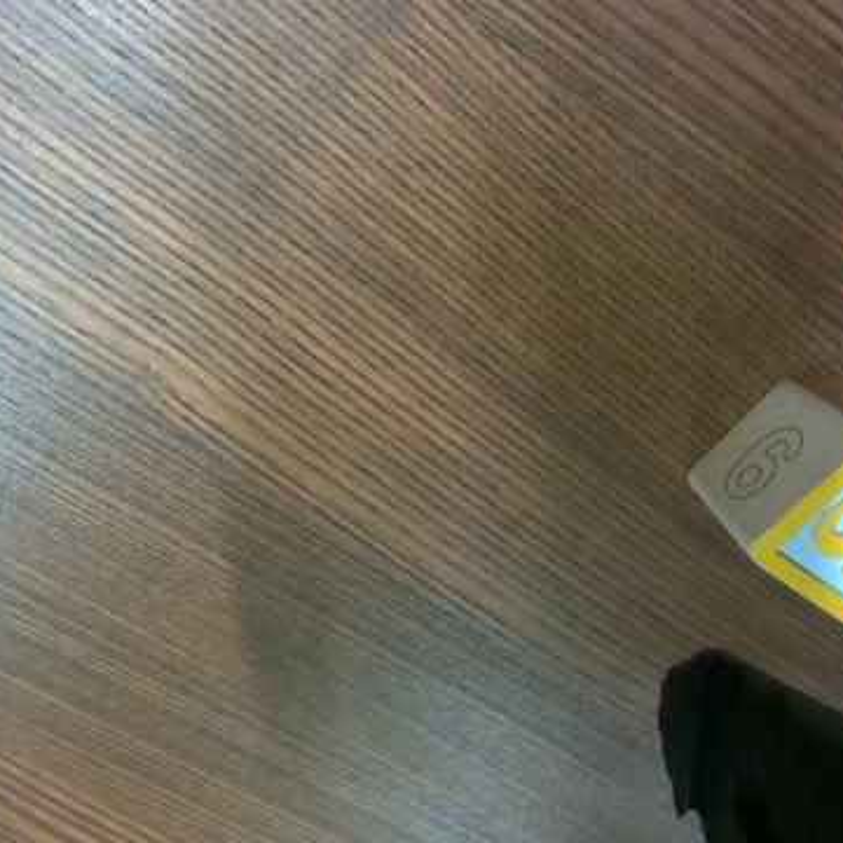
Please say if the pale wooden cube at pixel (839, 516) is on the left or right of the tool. Right.
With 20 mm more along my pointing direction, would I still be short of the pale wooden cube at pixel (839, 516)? Yep.
